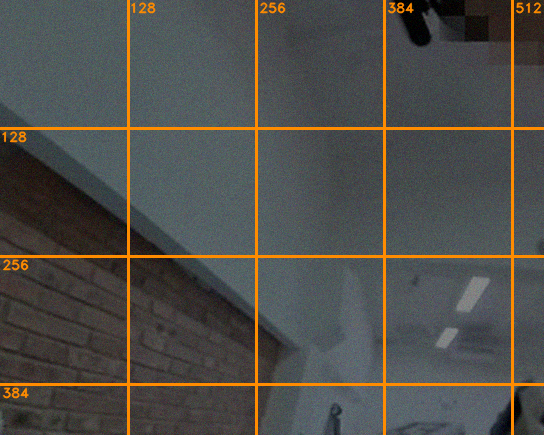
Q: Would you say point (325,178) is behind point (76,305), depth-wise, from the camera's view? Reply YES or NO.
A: YES.
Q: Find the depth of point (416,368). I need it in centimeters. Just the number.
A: 436.2
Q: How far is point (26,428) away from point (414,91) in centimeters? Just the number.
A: 282.5
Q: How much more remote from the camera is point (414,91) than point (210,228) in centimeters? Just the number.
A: 125.6
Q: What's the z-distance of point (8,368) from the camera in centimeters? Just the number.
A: 43.1
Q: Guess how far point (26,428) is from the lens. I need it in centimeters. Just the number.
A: 41.6
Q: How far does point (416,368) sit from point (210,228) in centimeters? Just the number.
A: 486.0
